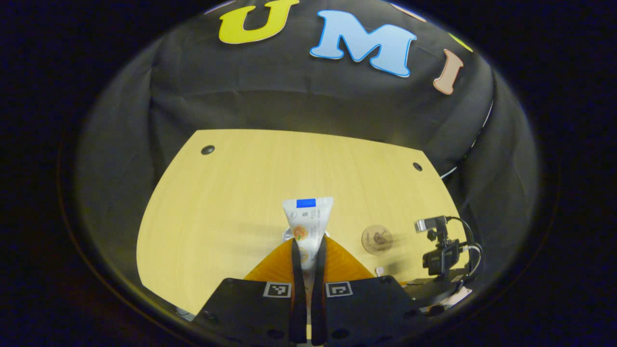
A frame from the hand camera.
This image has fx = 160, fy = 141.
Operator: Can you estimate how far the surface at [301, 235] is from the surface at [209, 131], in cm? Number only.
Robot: 72.5
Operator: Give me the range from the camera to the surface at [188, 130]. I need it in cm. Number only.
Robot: 62.3
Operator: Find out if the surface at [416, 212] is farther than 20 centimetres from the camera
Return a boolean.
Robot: true
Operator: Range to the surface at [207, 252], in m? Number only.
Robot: 0.260
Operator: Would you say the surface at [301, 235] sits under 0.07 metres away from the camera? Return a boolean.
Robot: false
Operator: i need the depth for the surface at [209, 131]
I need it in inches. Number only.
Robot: 23.3
